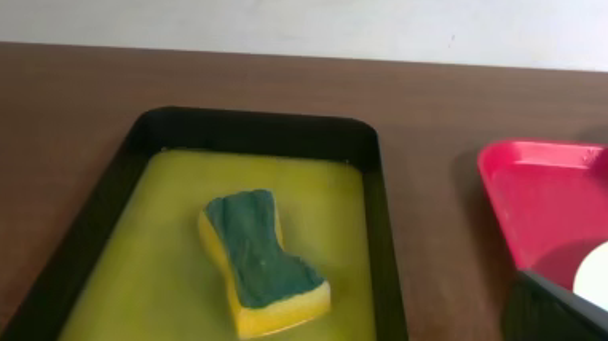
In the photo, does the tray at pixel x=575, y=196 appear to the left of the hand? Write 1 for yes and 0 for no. 0
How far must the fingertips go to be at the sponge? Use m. 0.188
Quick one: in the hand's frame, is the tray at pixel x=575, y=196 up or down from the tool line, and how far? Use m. down 0.150
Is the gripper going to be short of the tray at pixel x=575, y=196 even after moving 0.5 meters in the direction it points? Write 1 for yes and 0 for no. 0
